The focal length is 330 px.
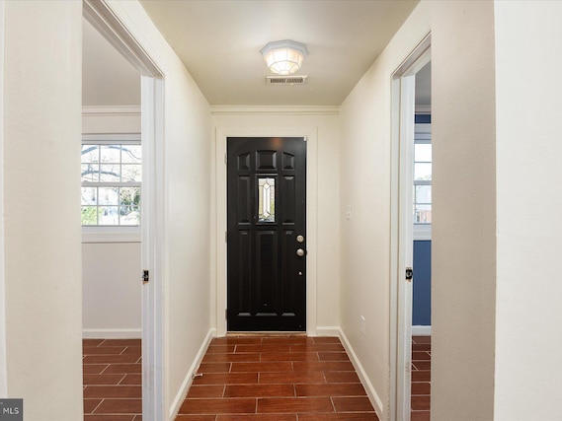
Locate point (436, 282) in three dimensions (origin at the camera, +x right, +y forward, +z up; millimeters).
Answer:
(542, 1189, -253)

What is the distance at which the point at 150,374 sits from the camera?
188 cm

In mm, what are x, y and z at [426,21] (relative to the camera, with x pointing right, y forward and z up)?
(651, 1523, 853)

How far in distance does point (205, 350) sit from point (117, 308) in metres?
1.07

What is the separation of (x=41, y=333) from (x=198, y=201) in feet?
6.53

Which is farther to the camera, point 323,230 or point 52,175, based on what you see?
point 323,230

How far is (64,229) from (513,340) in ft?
4.19

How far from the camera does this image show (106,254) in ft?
11.1

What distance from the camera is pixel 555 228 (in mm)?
920

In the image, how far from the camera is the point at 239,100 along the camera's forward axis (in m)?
3.18

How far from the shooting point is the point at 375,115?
228 cm

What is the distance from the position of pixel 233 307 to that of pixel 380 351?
1.73 meters

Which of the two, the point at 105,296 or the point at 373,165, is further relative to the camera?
the point at 105,296

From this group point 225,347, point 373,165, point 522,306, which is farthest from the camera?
point 225,347

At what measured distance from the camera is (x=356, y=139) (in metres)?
2.82

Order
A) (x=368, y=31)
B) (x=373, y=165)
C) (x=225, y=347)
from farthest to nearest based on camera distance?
(x=225, y=347) > (x=373, y=165) > (x=368, y=31)

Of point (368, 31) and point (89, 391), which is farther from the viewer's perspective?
point (89, 391)

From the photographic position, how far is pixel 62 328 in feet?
3.09

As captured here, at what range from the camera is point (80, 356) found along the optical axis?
40.5 inches

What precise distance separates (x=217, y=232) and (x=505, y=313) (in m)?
2.82

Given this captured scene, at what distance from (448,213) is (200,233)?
219 cm

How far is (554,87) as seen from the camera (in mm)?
908

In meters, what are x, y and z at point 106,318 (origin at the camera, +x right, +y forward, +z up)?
(-1.80, 3.37, -1.11)
